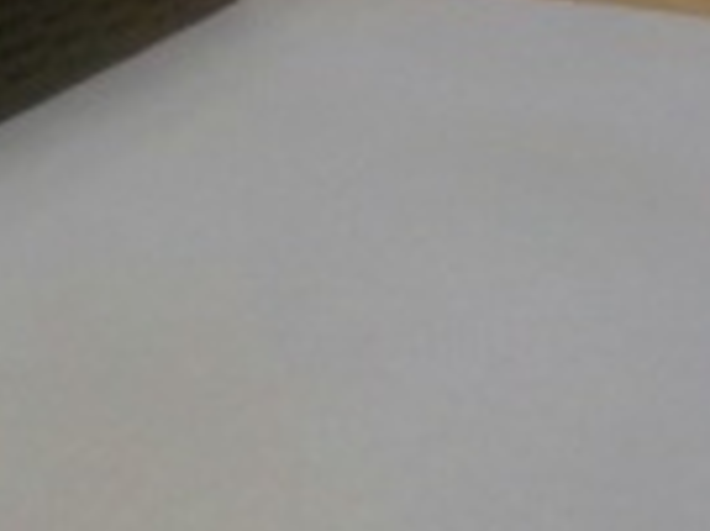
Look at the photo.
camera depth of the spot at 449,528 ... 0.248 m
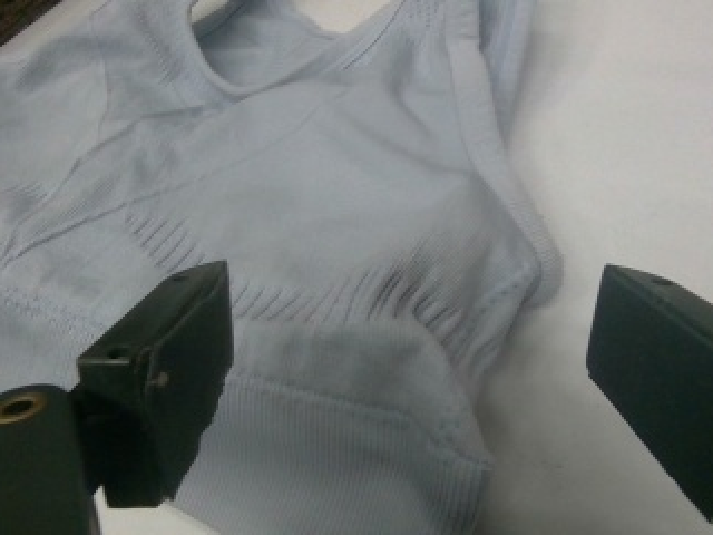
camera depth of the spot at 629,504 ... 0.127 m
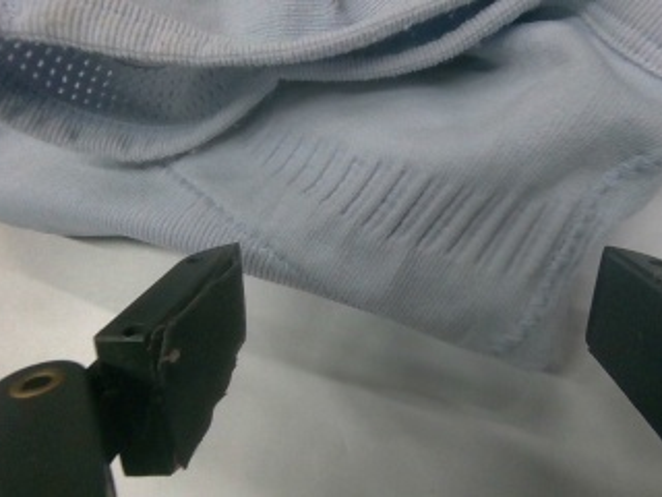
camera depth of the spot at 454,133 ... 0.107 m
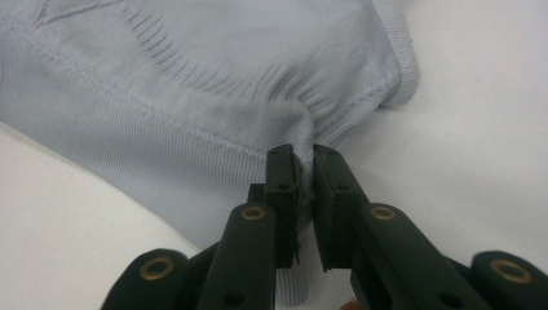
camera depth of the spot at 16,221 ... 0.144 m
